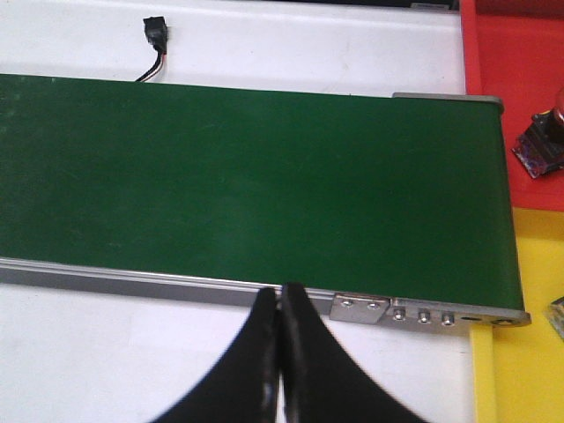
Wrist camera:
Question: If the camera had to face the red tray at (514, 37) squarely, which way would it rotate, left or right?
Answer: right

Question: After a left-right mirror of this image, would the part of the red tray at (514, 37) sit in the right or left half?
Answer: left

